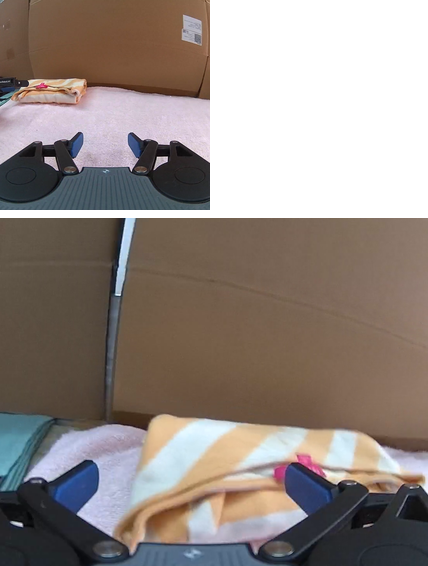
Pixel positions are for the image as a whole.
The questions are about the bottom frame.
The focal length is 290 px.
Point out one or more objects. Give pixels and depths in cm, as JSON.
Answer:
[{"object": "orange-and-white striped garment", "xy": [248, 465], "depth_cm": 18.7}, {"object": "metal strip", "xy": [123, 263], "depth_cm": 23.3}]

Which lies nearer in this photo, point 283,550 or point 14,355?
point 283,550

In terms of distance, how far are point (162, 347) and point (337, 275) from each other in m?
0.193

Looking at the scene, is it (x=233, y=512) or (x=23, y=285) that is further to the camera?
(x=23, y=285)

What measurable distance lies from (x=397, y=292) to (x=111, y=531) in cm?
37.3

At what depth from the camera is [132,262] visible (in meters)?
0.228

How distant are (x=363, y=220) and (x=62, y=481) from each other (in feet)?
1.124

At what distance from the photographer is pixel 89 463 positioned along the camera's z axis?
0.420 ft

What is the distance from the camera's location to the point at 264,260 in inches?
9.74

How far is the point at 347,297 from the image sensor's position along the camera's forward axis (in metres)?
0.275

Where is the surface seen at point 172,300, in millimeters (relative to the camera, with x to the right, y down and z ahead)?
(-36, -82, 250)

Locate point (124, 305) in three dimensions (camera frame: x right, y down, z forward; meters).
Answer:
(-0.079, -0.077, 0.243)

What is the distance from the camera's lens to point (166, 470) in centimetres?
16.8

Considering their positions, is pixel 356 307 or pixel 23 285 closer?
pixel 23 285

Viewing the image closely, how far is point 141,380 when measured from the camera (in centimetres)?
27.8

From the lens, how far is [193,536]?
0.144m

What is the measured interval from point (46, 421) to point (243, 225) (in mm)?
272

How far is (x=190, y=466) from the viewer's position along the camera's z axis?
174 mm
